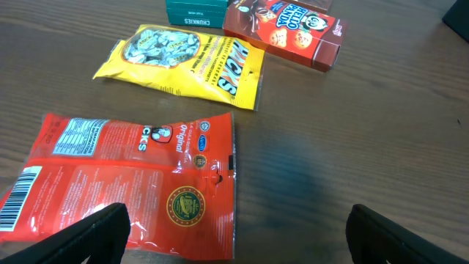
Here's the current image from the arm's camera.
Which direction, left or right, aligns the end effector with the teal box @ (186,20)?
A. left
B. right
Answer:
A
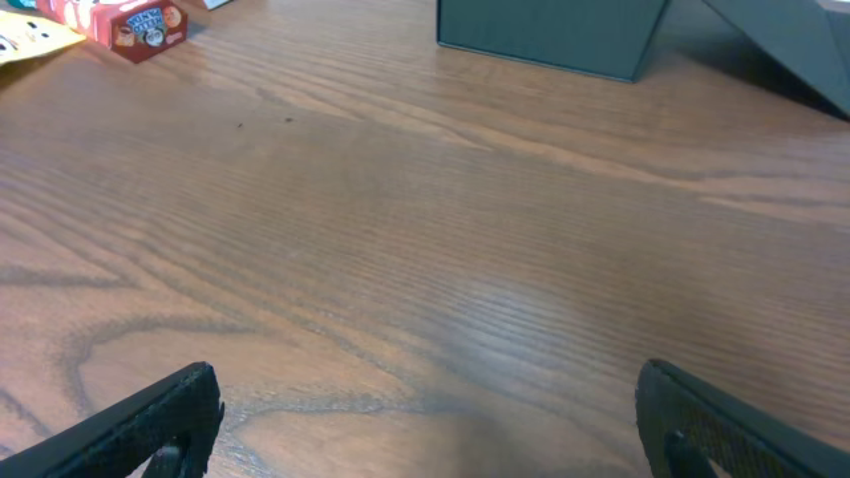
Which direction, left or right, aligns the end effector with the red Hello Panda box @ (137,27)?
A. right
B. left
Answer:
B
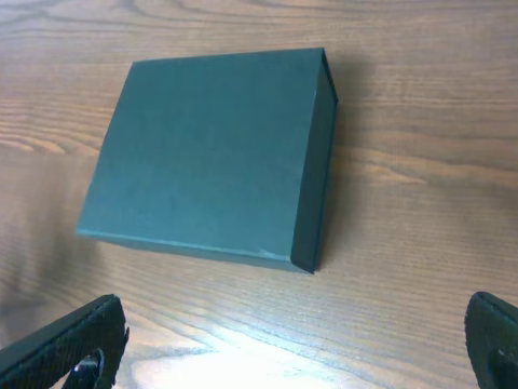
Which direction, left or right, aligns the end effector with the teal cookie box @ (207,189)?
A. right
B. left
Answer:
B
